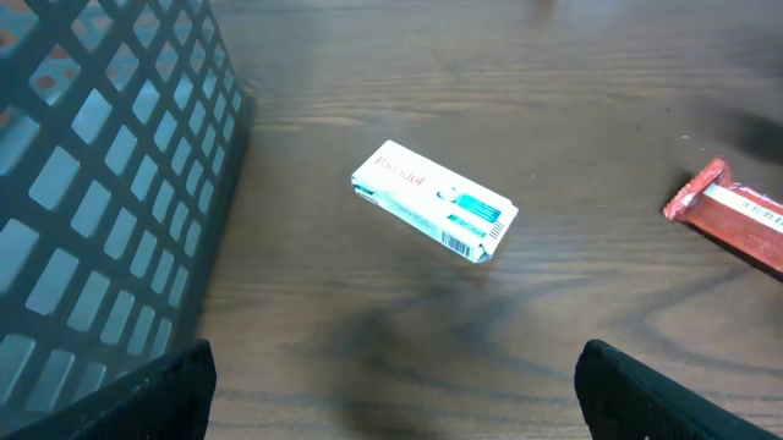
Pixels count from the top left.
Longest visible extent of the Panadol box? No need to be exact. ~0.13 m
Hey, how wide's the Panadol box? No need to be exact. ~0.05 m
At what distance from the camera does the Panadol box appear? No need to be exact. ~0.31 m
